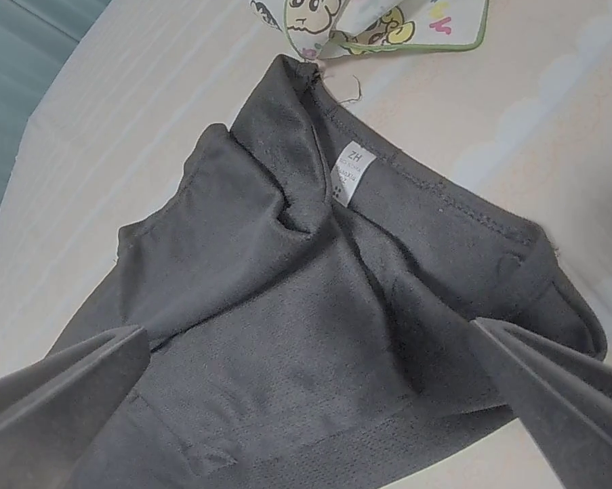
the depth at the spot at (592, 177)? about 112mm
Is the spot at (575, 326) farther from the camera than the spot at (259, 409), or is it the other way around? the spot at (259, 409)
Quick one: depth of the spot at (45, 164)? about 620mm
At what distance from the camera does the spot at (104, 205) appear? about 353mm
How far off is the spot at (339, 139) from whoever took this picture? about 184mm
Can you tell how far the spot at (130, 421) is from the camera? about 237mm
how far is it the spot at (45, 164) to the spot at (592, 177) about 841mm
